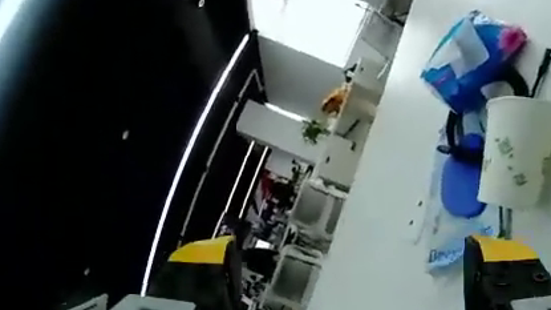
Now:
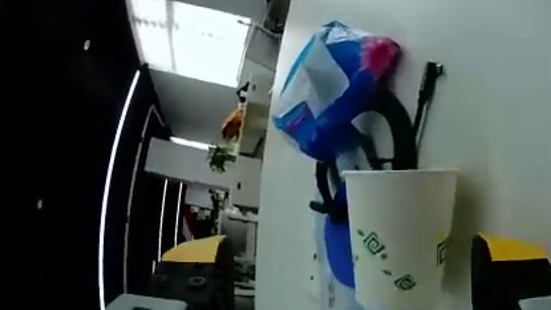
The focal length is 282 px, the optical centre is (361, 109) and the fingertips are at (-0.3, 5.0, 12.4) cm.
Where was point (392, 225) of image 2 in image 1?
[519, 135]
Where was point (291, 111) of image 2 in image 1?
[438, 70]
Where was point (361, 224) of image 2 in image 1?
[499, 134]
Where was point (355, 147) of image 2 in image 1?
[480, 108]
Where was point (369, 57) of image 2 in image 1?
[505, 39]
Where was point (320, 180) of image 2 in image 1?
[449, 130]
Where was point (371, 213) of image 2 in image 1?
[507, 126]
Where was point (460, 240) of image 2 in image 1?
out of view
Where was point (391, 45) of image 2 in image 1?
[520, 33]
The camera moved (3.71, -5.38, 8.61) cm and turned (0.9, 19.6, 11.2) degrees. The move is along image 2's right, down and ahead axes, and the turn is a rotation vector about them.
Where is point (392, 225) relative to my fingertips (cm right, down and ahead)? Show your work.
Match in image 1: (519, 135)
Lens distortion: too large to triangulate
Depth ~ 13.4 cm
Right of the camera ~ 1.6 cm
Down from the camera ~ 5.9 cm
Offset = (right, down, depth) - fingertips = (1.6, 5.9, 13.4) - (-0.3, 5.0, 12.4) = (1.9, 0.9, 1.0) cm
Between the fingers? maybe
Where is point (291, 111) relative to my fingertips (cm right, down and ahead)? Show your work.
Match in image 1: (438, 70)
Lens distortion: too large to triangulate
Depth ~ 27.2 cm
Right of the camera = (x - centre x) * depth / focal length = (291 - 361) * 27.2 / 282 = -6.8 cm
Down from the camera = (y - centre y) * depth / focal length = (111 - 109) * 27.2 / 282 = 0.2 cm
Offset = (right, down, depth) - fingertips = (-6.8, 0.2, 27.2) - (-0.3, 5.0, 12.4) = (-6.5, -4.8, 14.8) cm
Between the fingers? no
